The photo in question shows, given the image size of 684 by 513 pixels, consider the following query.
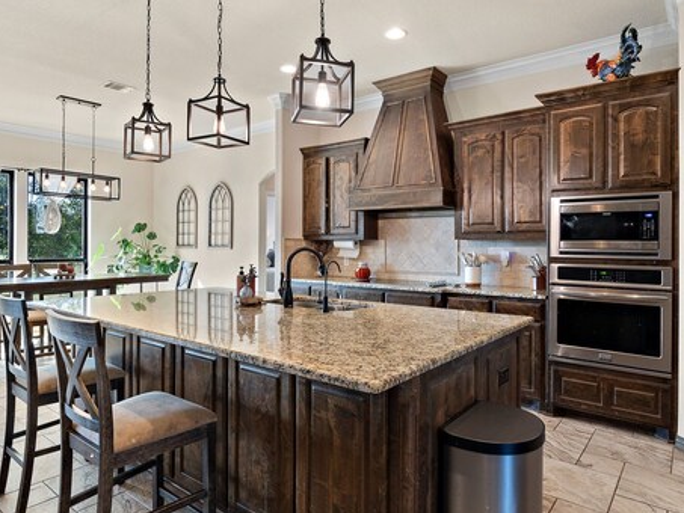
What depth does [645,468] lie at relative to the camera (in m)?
2.92

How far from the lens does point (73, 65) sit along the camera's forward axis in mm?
4494

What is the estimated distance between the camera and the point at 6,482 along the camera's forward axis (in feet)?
8.97

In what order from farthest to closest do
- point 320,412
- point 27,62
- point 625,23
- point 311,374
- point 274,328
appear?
point 27,62 > point 625,23 > point 274,328 > point 320,412 > point 311,374

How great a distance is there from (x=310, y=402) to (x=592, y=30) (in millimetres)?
3670

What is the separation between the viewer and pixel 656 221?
3.27m

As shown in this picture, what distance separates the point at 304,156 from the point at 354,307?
10.4ft

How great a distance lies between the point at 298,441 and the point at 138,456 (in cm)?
61

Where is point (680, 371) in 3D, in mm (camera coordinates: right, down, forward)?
(2251, 767, 3190)

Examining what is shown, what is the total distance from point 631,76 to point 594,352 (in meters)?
2.04

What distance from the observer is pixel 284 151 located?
5.58 m

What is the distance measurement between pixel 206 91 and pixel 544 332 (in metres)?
4.24

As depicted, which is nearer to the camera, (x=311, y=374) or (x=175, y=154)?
(x=311, y=374)

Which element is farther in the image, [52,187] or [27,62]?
[52,187]

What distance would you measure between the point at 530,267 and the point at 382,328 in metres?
2.51

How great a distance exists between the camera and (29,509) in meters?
2.53

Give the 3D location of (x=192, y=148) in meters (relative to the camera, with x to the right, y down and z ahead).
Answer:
(-2.44, -1.77, 7.86)

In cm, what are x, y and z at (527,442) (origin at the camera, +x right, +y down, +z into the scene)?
(67, 67, 175)

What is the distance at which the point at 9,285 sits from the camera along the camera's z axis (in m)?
4.64

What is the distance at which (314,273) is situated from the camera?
5873mm

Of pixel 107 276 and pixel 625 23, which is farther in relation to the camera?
pixel 107 276

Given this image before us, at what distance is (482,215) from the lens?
4.32m

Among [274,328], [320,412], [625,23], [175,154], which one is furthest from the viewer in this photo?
[175,154]
